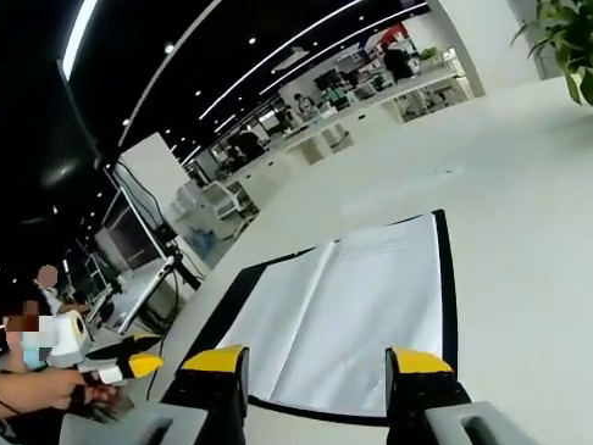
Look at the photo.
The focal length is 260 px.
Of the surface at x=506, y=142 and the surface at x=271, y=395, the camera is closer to the surface at x=271, y=395.
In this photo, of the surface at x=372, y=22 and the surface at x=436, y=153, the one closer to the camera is the surface at x=436, y=153.
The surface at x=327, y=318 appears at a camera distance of 312 millimeters.
